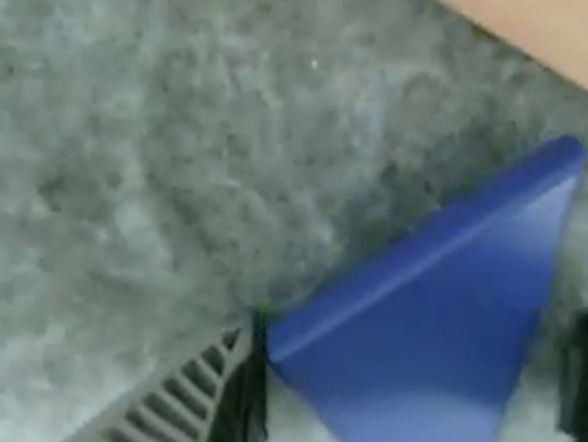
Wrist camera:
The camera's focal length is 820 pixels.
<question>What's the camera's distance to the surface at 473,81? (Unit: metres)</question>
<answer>About 0.106 m.</answer>
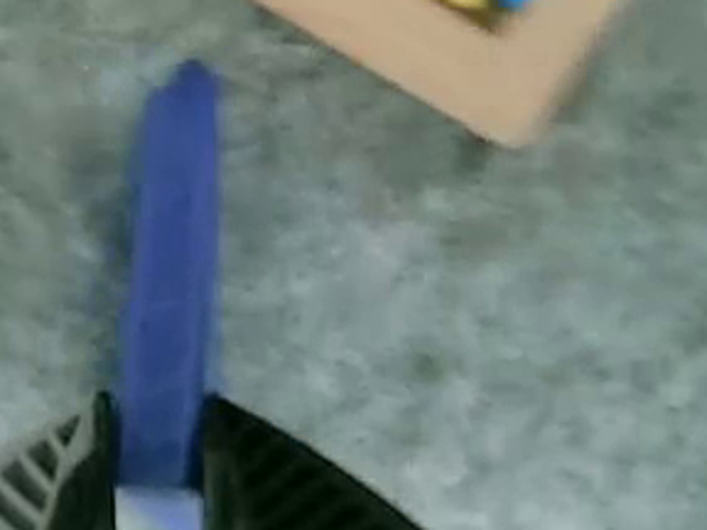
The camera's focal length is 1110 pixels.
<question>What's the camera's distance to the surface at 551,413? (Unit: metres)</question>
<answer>About 0.158 m.</answer>
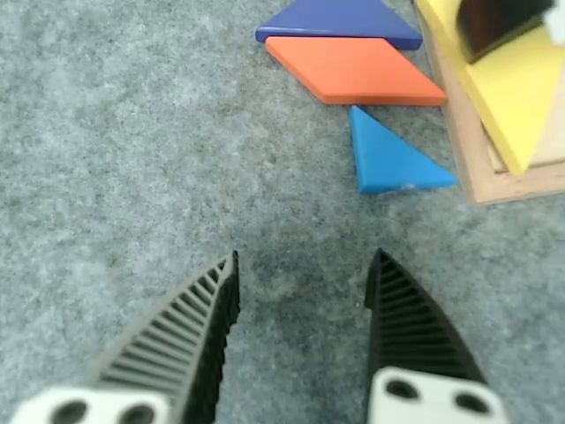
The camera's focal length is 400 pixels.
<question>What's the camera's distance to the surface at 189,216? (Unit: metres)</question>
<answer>About 0.153 m.</answer>
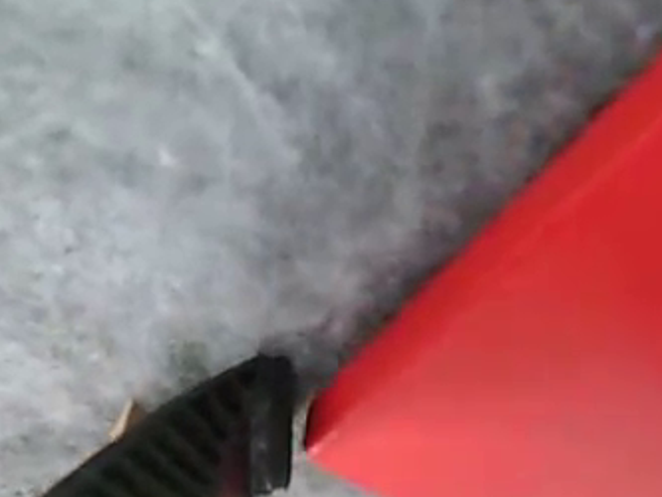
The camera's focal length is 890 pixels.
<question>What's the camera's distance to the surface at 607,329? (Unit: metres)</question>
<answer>About 0.091 m.</answer>
